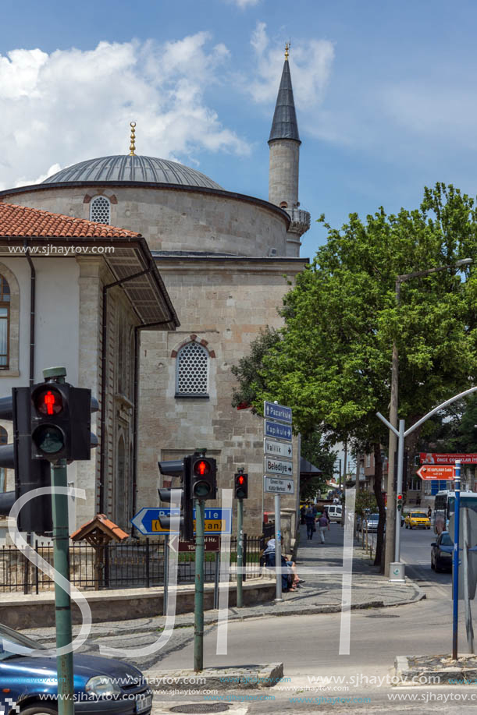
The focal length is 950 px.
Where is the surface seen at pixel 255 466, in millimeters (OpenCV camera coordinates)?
(664, 4224, 36625)

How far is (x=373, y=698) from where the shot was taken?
9594mm

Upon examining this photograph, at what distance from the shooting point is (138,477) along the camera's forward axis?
124 ft

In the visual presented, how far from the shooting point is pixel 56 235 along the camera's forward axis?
21.2 metres

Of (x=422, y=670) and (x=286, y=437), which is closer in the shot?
(x=422, y=670)

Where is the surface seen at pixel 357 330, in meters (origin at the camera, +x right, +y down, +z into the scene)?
(3.50, -0.78, 27.75)

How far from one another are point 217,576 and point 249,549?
4973mm

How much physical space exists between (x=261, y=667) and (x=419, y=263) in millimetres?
17468

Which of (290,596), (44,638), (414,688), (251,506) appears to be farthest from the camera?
(251,506)

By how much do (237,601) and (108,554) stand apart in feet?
8.72

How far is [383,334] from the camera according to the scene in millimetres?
25828

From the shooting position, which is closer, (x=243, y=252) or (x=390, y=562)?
(x=390, y=562)

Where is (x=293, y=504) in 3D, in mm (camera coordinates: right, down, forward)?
(2223, 5917, 38000)

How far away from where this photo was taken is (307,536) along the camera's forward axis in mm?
53188

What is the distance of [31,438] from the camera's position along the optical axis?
6445 millimetres

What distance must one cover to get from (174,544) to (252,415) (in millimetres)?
19982

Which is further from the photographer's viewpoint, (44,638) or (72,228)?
(72,228)

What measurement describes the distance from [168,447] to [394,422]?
14346 millimetres

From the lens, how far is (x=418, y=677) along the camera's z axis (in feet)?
34.2

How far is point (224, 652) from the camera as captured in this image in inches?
529

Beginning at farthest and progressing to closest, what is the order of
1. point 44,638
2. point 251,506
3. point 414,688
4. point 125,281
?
1. point 251,506
2. point 125,281
3. point 44,638
4. point 414,688

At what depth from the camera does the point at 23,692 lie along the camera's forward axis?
765 centimetres

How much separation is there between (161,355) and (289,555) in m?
10.8
